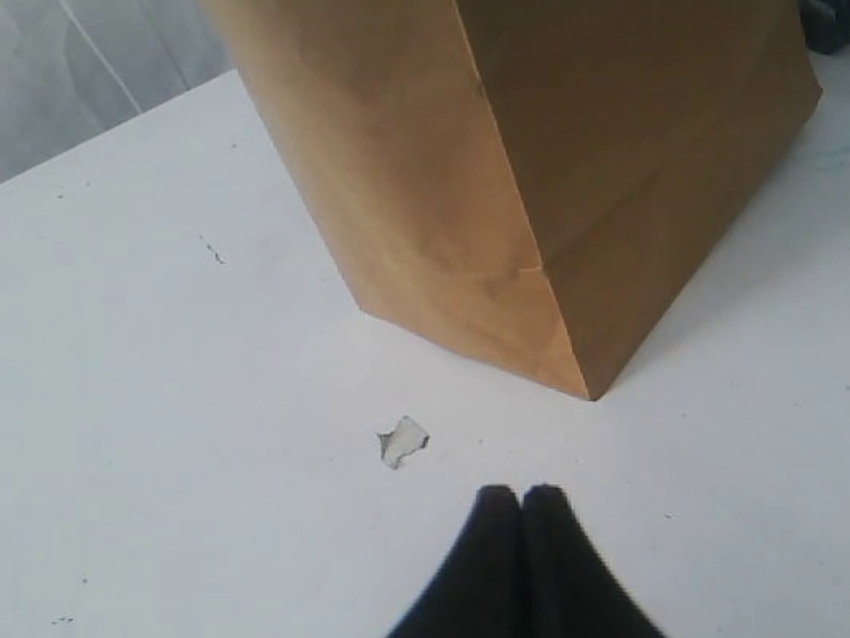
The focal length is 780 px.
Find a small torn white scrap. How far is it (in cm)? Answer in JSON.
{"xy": [409, 437], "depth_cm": 31.7}
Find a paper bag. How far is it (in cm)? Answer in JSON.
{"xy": [520, 160], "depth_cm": 23.7}
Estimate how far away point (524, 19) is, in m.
0.222
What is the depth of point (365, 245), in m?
0.323
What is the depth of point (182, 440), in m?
0.349
